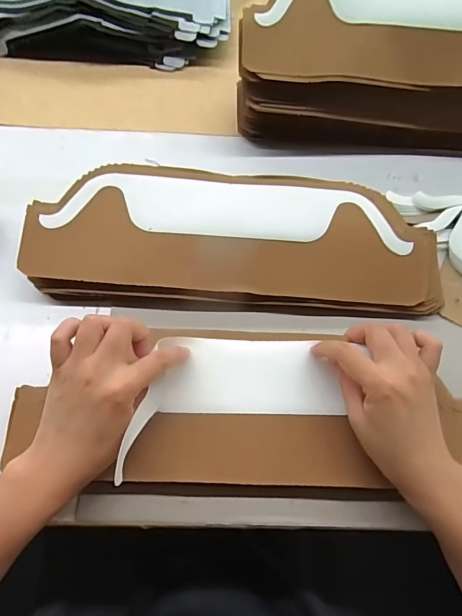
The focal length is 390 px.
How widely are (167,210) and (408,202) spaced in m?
0.289

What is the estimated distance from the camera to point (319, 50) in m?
0.456

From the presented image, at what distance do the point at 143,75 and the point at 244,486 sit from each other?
21.78 inches

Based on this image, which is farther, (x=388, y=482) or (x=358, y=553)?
(x=358, y=553)

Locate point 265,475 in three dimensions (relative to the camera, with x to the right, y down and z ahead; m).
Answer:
(0.030, 0.143, 0.334)

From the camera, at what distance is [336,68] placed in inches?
18.15

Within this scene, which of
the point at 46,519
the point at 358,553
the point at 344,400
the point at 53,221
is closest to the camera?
the point at 46,519

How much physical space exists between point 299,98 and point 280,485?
0.429 metres

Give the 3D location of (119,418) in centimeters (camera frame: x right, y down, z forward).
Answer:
(-8.4, 8.3, 29.8)

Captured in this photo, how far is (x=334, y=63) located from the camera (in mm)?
460

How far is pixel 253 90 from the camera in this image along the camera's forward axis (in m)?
0.456

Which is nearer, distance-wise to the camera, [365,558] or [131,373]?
[131,373]

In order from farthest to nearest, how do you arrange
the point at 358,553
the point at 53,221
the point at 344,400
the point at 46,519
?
the point at 358,553 > the point at 53,221 > the point at 344,400 > the point at 46,519

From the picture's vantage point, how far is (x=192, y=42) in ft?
1.814

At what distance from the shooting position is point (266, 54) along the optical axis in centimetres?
45.0

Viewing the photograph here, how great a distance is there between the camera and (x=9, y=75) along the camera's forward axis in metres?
0.535

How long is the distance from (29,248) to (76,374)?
0.560 ft

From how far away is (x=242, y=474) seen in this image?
0.333 m

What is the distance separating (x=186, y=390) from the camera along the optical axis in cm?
35.1

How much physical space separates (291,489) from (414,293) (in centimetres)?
23.0

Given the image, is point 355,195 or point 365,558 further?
point 365,558

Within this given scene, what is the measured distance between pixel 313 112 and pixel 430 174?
17.1cm

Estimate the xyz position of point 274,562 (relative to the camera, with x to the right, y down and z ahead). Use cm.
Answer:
(4.9, 28.9, 44.6)
